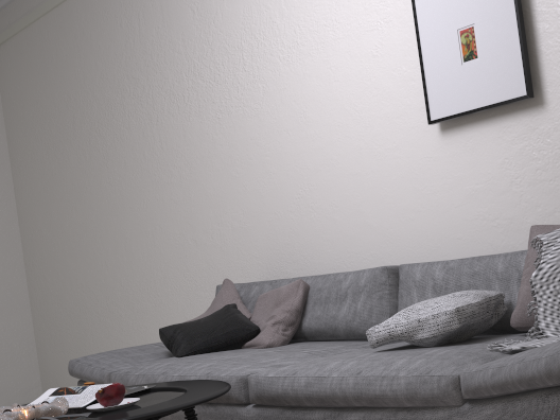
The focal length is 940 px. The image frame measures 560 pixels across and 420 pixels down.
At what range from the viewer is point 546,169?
3739mm

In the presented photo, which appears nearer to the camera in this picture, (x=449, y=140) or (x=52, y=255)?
(x=449, y=140)

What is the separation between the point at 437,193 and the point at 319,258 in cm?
93

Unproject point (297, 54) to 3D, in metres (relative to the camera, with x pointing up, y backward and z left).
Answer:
(0.81, -4.98, -0.10)

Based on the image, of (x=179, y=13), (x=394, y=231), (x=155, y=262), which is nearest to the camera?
(x=394, y=231)

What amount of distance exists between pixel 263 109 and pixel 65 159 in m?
2.53

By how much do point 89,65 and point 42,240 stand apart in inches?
64.1

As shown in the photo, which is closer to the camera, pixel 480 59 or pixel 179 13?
pixel 480 59

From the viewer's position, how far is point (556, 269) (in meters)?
3.09

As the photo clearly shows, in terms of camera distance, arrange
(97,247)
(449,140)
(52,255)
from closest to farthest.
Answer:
(449,140) → (97,247) → (52,255)

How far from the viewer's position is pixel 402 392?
2.82 m

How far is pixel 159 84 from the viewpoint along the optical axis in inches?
240

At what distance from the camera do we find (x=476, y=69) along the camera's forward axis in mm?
3921

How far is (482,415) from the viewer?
8.48 ft

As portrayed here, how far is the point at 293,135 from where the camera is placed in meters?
5.05

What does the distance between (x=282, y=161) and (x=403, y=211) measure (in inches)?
37.7

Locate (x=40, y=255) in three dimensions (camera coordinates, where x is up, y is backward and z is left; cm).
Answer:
(-37, -778, 190)

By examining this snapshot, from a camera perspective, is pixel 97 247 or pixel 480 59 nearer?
pixel 480 59

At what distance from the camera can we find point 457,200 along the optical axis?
4140 mm

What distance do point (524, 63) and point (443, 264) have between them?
34.5 inches

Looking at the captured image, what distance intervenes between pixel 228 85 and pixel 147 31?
952 mm

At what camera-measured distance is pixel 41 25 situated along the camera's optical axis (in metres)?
7.40

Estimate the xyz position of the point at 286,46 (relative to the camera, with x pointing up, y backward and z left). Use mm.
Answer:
(863, -5043, -41)
